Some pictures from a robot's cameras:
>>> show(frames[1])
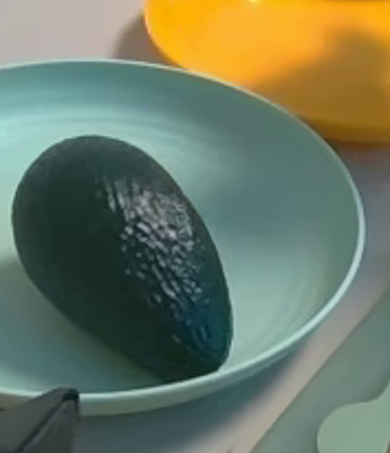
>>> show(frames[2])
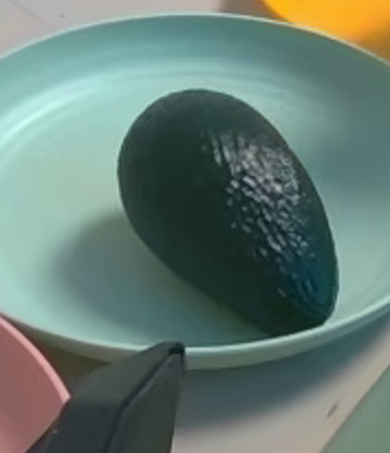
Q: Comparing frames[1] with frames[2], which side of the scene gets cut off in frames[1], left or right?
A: Left.
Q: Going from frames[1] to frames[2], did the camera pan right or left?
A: Left.
